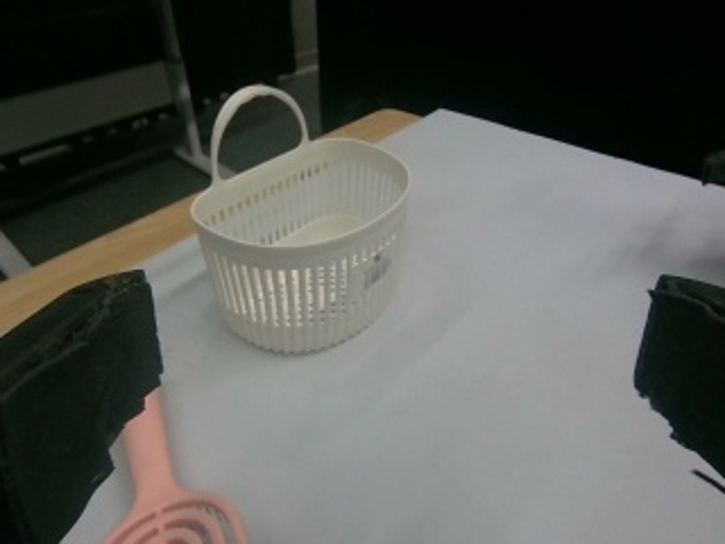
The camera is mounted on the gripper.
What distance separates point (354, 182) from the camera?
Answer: About 41.5 centimetres
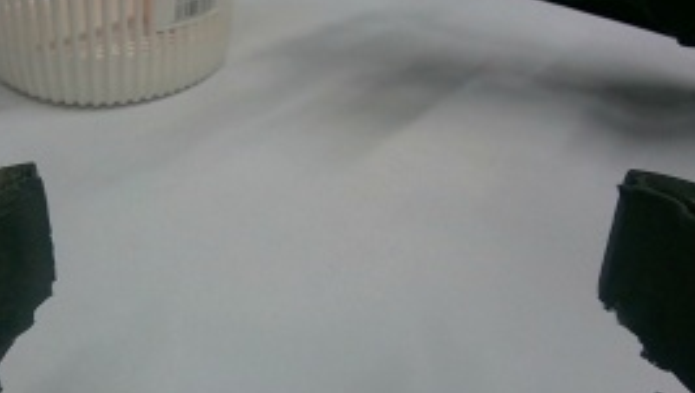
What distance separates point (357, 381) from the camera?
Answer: About 19.2 centimetres
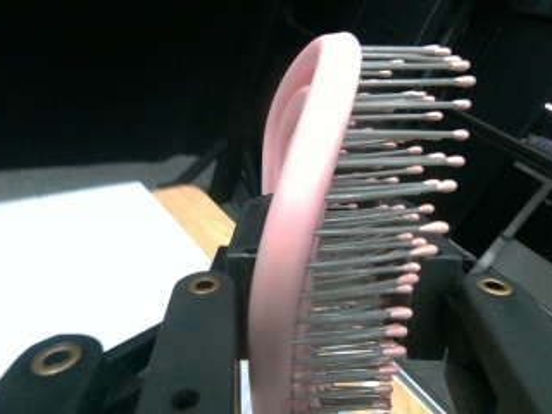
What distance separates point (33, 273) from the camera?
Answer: About 35.9 centimetres
